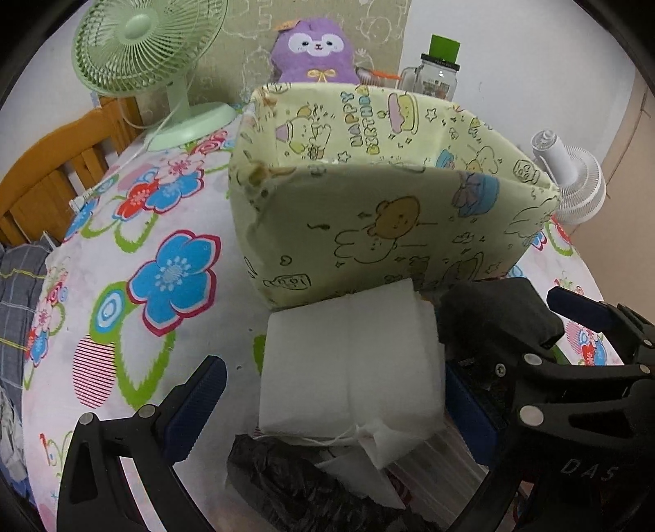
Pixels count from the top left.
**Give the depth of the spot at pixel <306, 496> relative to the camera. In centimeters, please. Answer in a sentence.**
The spot at pixel <306, 496> is at a depth of 7.2 cm.

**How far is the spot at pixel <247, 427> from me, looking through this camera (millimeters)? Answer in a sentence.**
Relative to the camera, the spot at pixel <247, 427> sits at a depth of 117 mm.

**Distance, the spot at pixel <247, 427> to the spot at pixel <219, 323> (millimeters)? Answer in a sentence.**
The vector from the spot at pixel <247, 427> to the spot at pixel <219, 323> has a length of 67 mm.

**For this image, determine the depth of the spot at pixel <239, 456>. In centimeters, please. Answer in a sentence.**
From where the picture was taken, the spot at pixel <239, 456> is about 8.9 cm away.

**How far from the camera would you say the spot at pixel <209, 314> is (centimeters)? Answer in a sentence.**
The spot at pixel <209, 314> appears at a camera distance of 15.1 cm.

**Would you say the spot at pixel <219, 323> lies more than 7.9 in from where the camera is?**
No

